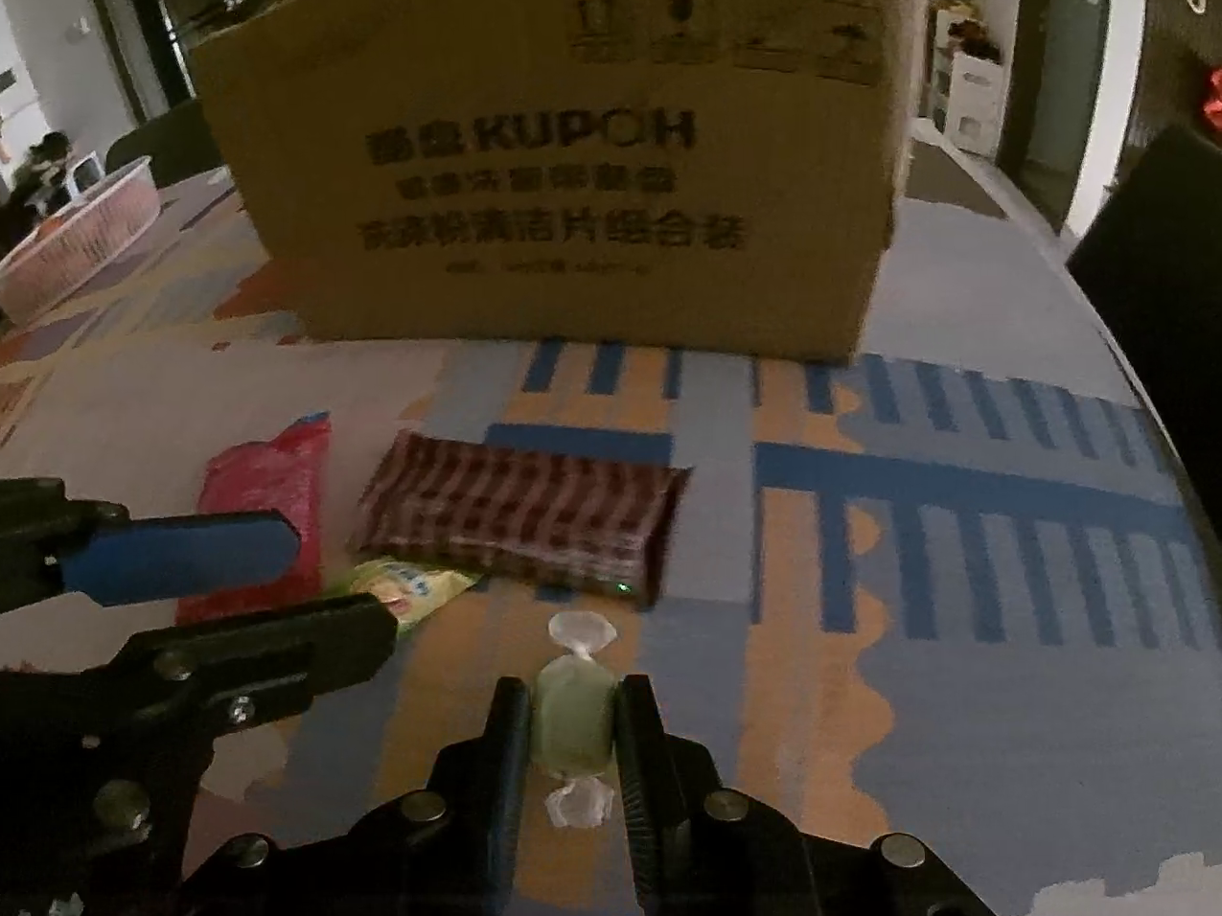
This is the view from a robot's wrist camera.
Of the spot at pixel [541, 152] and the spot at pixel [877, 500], the spot at pixel [541, 152] is higher.
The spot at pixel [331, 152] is 9.1cm above the table.
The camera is 13.8cm above the table.
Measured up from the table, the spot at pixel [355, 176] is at 8.0cm.
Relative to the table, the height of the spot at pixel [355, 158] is 8.7cm.
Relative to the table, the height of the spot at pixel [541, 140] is 8.4cm.
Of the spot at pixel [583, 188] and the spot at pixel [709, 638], the spot at pixel [709, 638] is lower.
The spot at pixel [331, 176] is 8.2cm above the table.
